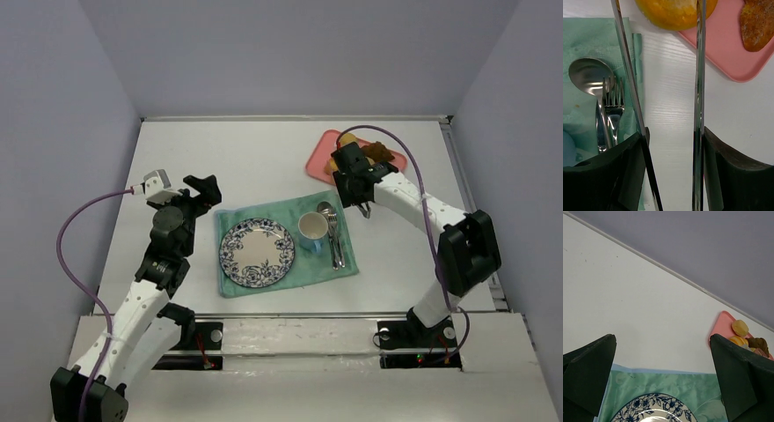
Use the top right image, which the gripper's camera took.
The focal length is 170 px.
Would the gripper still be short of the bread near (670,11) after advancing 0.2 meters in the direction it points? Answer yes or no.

No

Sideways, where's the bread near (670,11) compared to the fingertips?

Left by 0.004 meters

